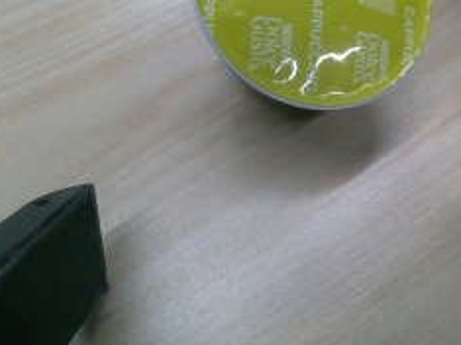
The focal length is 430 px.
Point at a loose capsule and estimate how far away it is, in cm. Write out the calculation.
Pixel: (310, 20)
Edges: (201, 23), (428, 23)
Apparent size = 428 - 201 = 227 px
Real size ~ 5.0 cm
Depth = focal length * real size / apparent size = 430 * 5.0 / 227 = 9.5 cm
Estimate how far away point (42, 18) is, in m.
0.136
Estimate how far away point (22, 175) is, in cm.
11.2
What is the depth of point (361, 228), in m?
0.106
